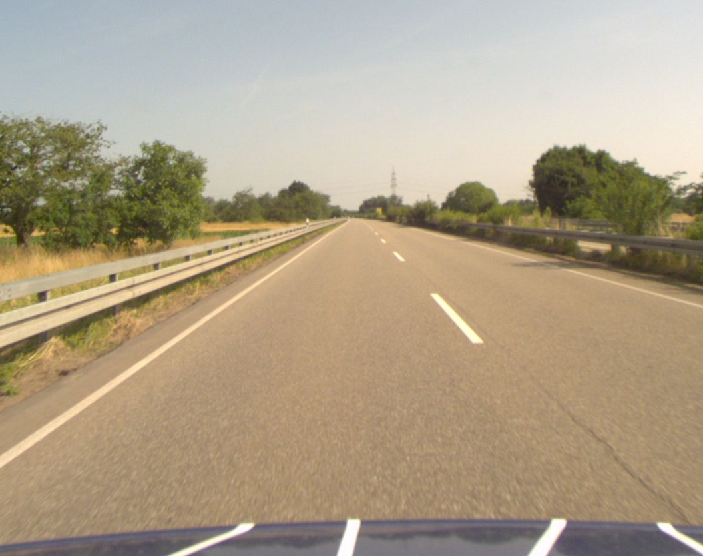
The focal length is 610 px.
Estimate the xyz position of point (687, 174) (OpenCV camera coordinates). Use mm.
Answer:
(8026, -2477, 14275)

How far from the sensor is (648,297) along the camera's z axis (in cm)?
1071

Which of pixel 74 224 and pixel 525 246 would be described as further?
pixel 74 224

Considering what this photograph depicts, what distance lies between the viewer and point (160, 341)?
8.51 meters

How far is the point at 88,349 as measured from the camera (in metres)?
8.14

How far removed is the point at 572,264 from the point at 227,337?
11797mm

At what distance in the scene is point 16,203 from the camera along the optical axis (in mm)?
39497

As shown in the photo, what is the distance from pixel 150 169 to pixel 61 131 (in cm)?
578

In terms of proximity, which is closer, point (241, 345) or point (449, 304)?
point (241, 345)

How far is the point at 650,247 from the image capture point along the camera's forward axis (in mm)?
14243

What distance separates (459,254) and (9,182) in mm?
29284

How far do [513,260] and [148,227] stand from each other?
2499 centimetres

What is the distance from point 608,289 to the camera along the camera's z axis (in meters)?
11.7

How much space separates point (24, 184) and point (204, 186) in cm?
1072

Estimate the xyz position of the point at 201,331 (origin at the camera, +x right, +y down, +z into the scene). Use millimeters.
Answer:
(-2195, 753, 8981)

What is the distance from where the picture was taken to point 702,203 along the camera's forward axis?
45707mm

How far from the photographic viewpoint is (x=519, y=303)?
10.6 meters

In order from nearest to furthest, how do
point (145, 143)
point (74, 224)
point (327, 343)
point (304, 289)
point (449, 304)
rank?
1. point (327, 343)
2. point (449, 304)
3. point (304, 289)
4. point (74, 224)
5. point (145, 143)

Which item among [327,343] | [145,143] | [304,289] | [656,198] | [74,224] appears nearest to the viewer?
[327,343]

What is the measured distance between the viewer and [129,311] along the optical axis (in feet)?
33.1

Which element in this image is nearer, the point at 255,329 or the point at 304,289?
the point at 255,329

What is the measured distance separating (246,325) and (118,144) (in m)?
33.4

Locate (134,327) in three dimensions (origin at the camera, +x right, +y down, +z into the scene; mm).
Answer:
(-3456, 769, 9809)
